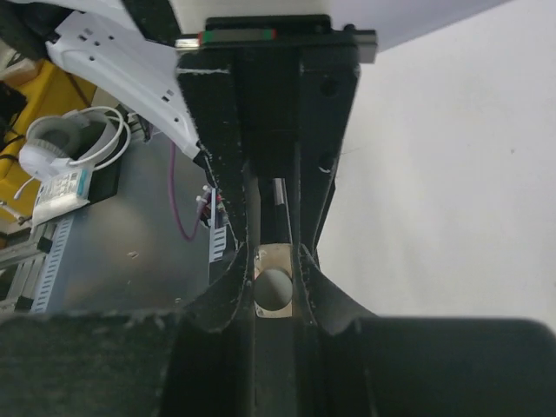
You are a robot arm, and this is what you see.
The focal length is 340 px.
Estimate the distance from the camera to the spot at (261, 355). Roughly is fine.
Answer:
41 centimetres
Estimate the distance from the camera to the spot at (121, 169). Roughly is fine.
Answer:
74 centimetres
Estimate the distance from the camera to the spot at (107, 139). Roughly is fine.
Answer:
74 centimetres
